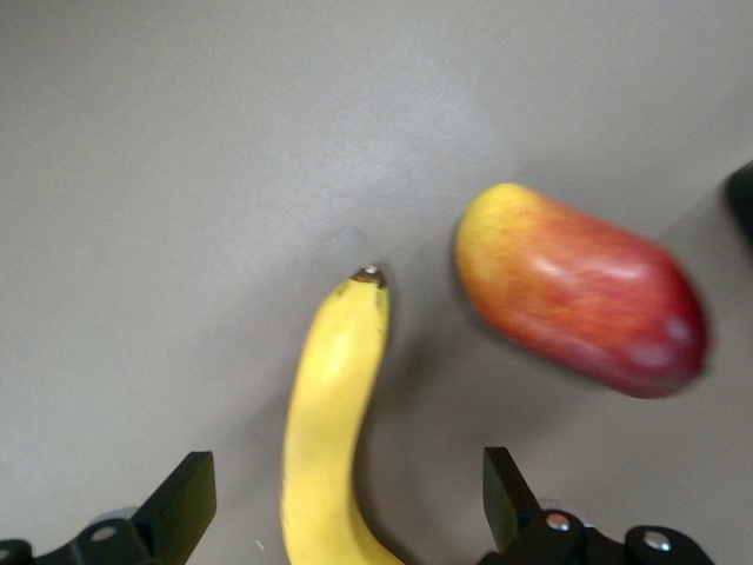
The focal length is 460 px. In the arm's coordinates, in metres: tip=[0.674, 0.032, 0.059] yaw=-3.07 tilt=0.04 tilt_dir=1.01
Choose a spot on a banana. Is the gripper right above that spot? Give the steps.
Banana: pixel (337, 405)
Where the gripper would land: (358, 418)
Gap right in the picture ~ -0.009 m
Gap up in the picture ~ 0.008 m
Picture right, in the arm's axes = (cos(yaw), sin(yaw)) = (cos(-3.07), sin(-3.07)) = (-0.997, -0.072)
Picture up, in the arm's axes = (-sin(yaw), cos(yaw)) = (0.072, -0.997)
Move = gap right * picture right + gap up * picture up = -0.009 * (-0.997, -0.072) + 0.008 * (0.072, -0.997) = (0.010, -0.007) m
New position = tip + move = (0.674, 0.032) + (0.010, -0.007) = (0.684, 0.025) m
Length of the move = sqrt(0.010**2 + (-0.007)**2) = 0.012 m
Lined up (within 0.02 m)? 0.012 < 0.02, so yes
